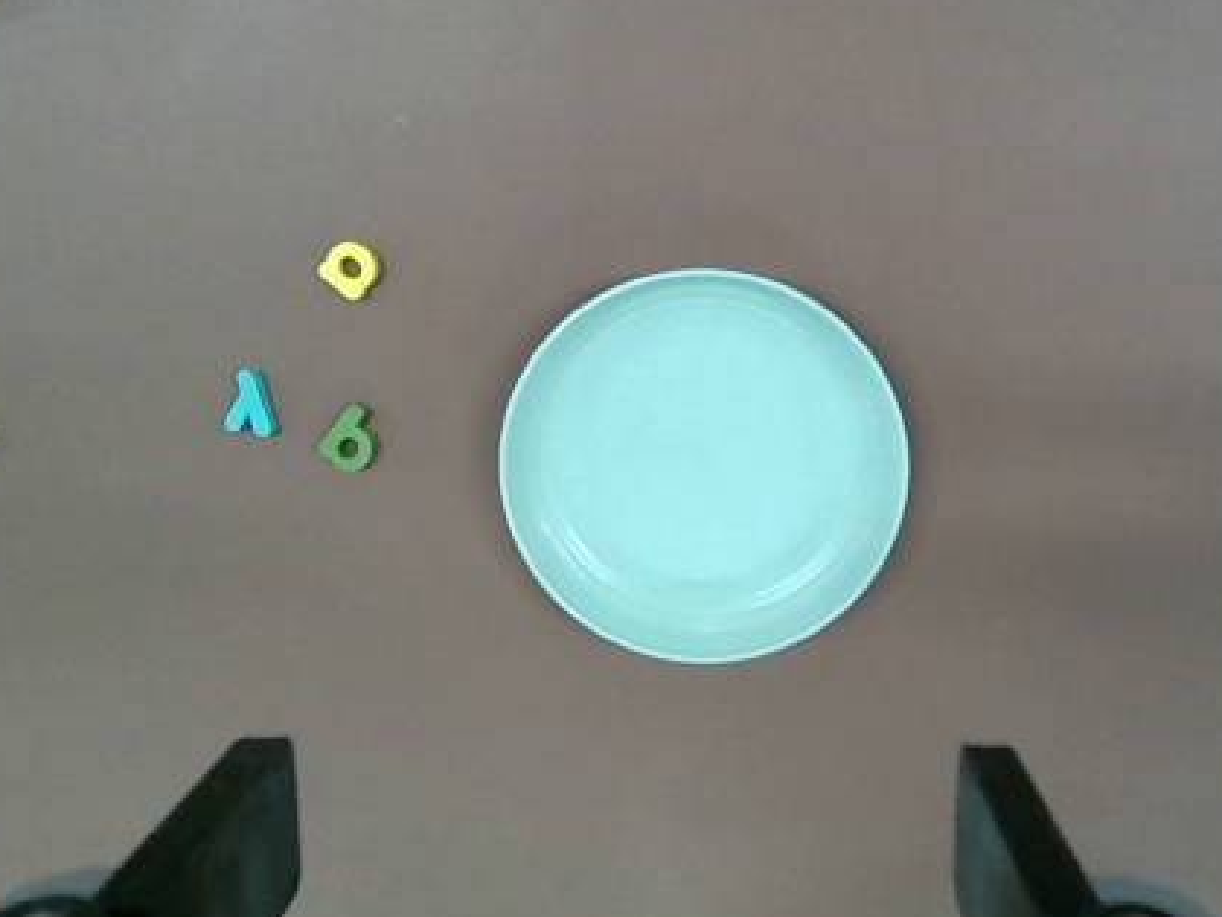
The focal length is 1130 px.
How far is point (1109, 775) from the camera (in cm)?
59.8
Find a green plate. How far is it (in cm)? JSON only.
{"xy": [705, 461], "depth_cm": 56.7}
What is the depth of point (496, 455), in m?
0.57
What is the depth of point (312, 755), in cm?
61.0
